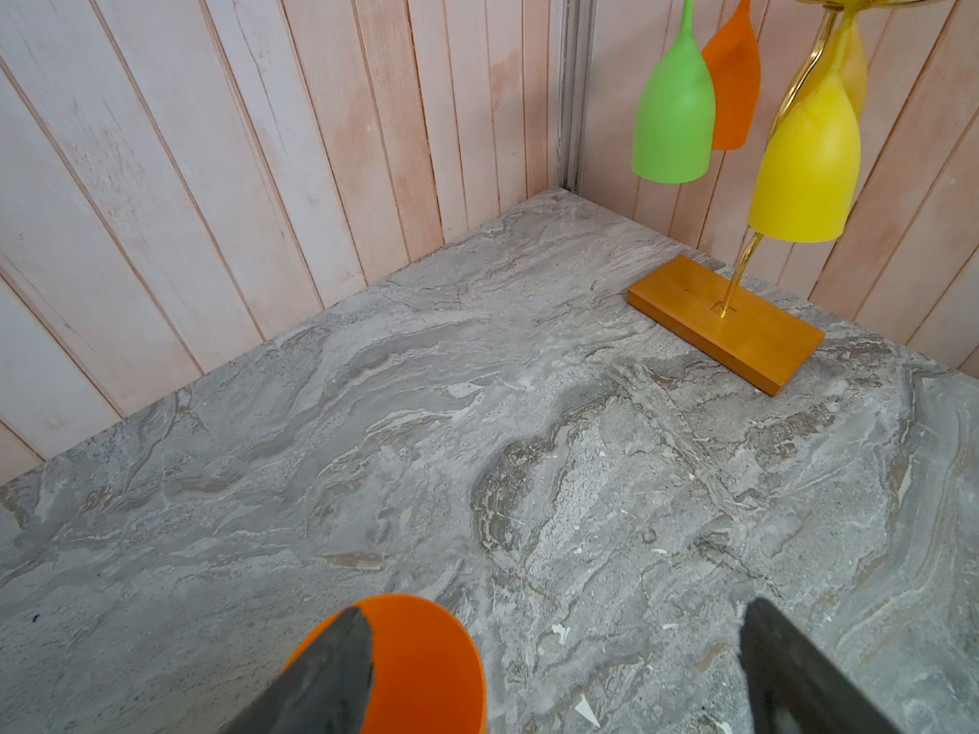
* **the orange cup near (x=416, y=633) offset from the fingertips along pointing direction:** 3.0 in
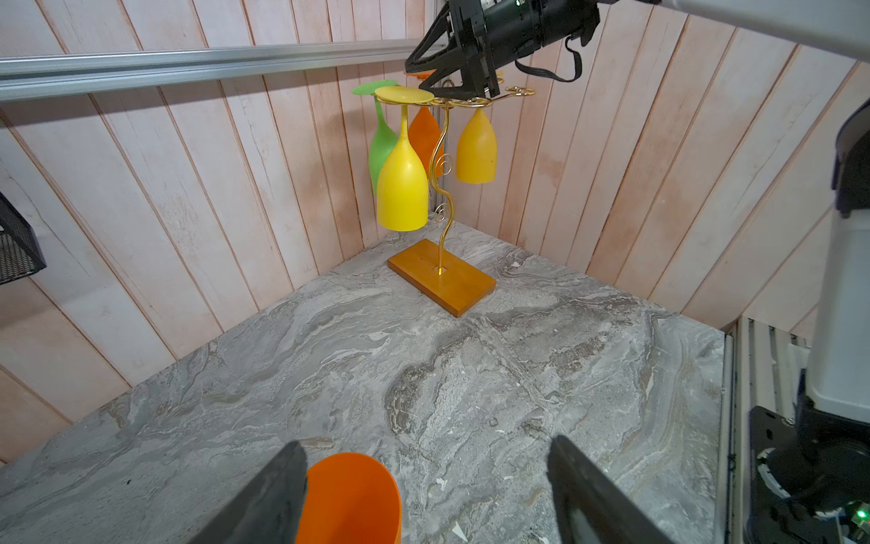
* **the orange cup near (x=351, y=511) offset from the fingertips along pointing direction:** 3.5 in
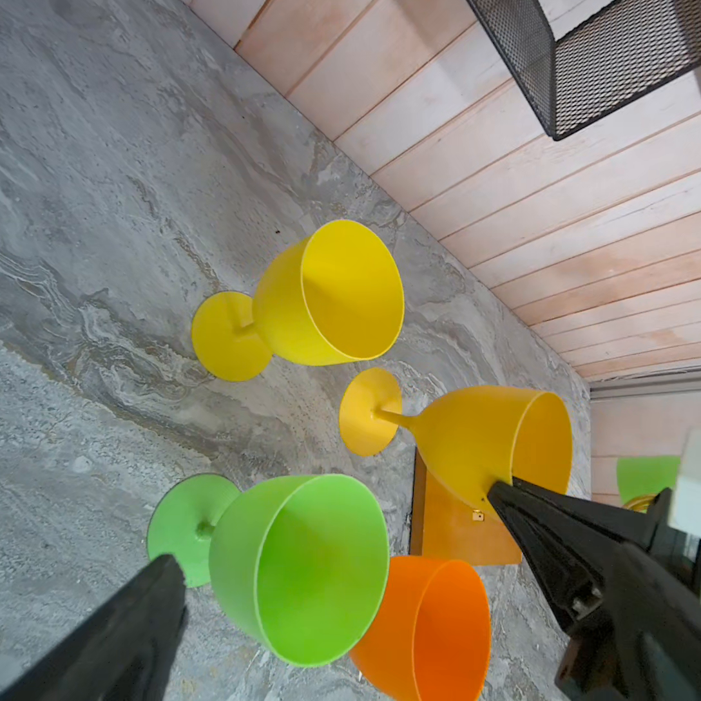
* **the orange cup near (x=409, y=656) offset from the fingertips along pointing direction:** 3.2 in
